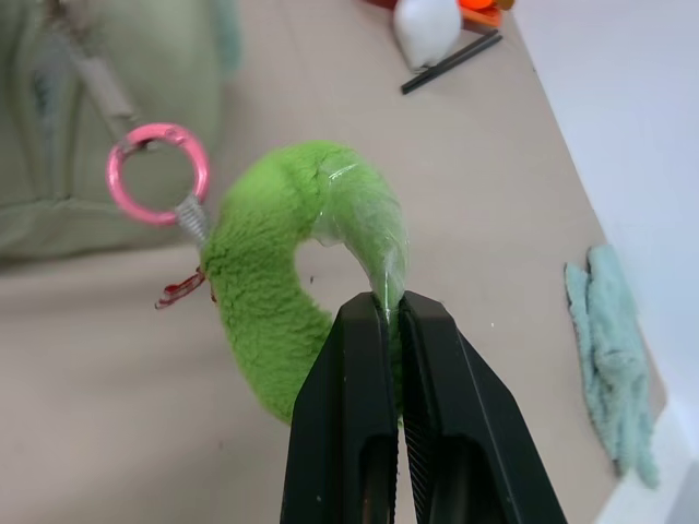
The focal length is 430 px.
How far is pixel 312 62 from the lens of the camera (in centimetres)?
34.6

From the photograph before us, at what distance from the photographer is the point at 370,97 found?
14.81 inches

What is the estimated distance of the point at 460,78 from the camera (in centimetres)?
46.8

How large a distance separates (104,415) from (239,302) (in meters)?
0.15

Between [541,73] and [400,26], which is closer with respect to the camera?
[400,26]

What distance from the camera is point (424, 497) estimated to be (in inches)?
2.66

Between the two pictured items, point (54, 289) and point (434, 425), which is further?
point (54, 289)

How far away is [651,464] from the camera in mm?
481

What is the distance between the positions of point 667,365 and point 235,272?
0.67 m

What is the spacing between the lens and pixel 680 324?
552mm

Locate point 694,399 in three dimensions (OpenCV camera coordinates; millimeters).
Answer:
(464, 183, 564)

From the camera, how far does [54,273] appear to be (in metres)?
0.20

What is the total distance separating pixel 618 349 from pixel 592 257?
0.385 feet

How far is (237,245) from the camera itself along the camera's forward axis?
0.11m

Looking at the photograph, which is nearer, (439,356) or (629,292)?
(439,356)

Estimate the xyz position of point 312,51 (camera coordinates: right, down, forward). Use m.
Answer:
(-0.025, -0.171, 0.349)

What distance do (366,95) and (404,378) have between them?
0.34m
